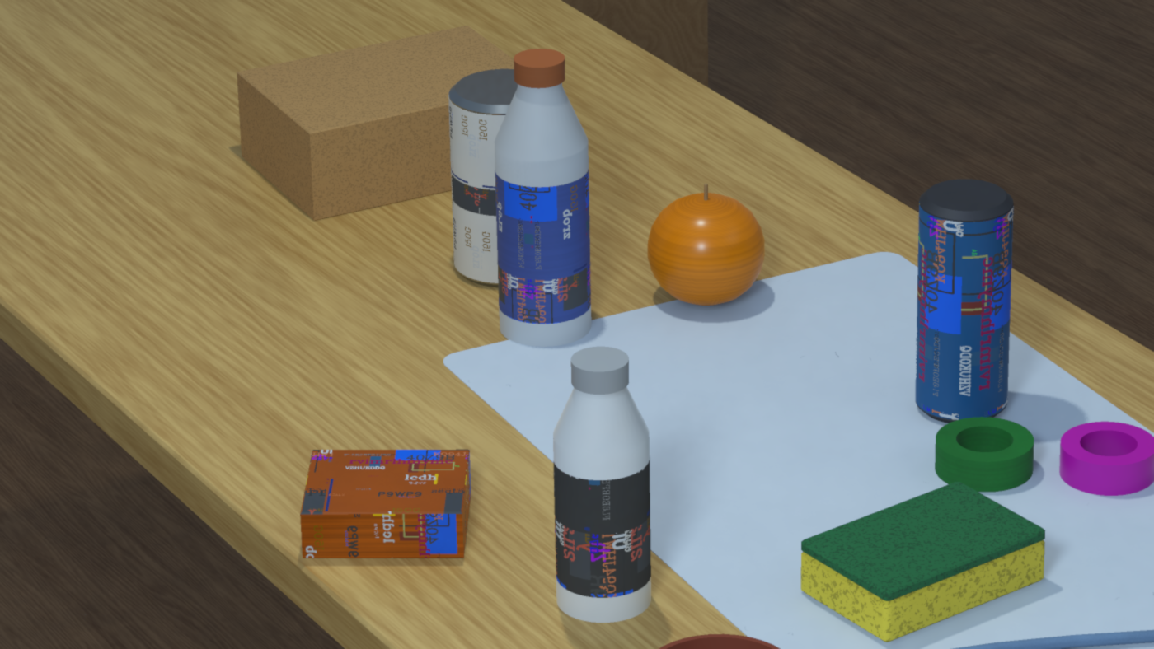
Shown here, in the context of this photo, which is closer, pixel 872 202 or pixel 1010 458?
pixel 1010 458

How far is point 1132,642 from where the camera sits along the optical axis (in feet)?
7.06

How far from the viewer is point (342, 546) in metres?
2.25

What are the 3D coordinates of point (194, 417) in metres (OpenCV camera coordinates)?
(-0.221, 0.054, 2.410)

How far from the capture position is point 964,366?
2362 mm

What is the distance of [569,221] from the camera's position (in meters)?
2.46

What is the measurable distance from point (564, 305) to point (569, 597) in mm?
327

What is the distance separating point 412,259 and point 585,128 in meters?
0.23

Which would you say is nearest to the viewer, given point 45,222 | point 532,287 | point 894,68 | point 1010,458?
point 1010,458

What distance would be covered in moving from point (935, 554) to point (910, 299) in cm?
38.0

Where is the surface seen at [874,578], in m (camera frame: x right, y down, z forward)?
(0.155, 0.132, 2.159)

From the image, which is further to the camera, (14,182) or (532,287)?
(14,182)

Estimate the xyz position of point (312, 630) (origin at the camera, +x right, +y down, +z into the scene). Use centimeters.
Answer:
(-23.2, 26.9, 365.6)

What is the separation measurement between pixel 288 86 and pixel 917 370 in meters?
0.53

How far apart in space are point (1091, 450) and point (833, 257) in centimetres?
31.0

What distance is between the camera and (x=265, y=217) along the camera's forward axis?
2663 mm

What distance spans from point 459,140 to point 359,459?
301 millimetres

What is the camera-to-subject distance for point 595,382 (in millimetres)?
2136

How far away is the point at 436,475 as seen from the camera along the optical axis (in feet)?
7.47

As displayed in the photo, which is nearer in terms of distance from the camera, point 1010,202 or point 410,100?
point 1010,202

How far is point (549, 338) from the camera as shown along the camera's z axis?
2483 millimetres

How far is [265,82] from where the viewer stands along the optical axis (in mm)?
2707

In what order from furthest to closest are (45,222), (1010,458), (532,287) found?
(45,222) > (532,287) > (1010,458)
